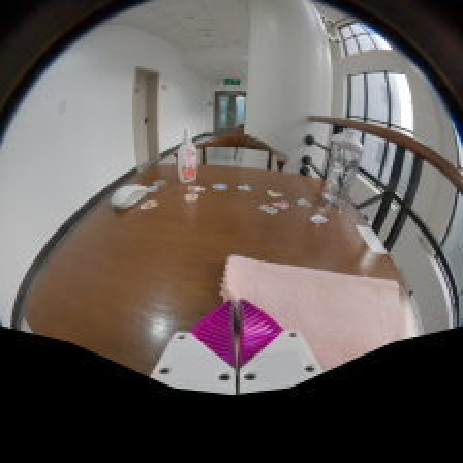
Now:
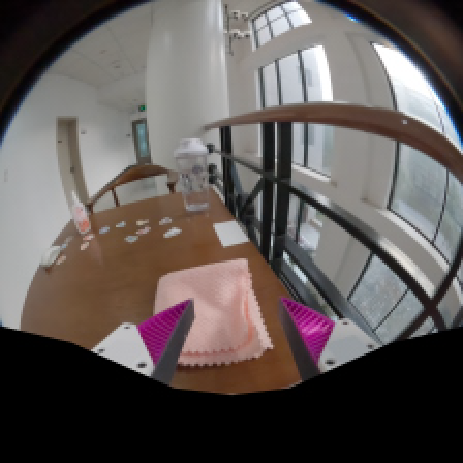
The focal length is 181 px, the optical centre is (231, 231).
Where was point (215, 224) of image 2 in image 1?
[357, 225]
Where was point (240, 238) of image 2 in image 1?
[381, 249]
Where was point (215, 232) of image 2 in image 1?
[360, 234]
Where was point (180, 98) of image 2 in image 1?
[288, 81]
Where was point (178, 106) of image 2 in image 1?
[285, 89]
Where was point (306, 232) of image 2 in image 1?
hidden
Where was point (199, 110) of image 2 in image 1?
[305, 100]
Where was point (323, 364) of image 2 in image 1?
on the gripper
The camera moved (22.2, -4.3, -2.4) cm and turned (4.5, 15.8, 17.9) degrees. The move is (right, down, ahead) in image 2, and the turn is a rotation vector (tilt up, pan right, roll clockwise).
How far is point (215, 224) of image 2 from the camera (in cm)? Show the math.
Match in image 1: (357, 225)
Lens distortion: too large to triangulate
Depth: about 46.0 cm
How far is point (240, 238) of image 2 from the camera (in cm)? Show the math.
Match in image 1: (381, 249)
Lens distortion: too large to triangulate
Depth: about 39.9 cm
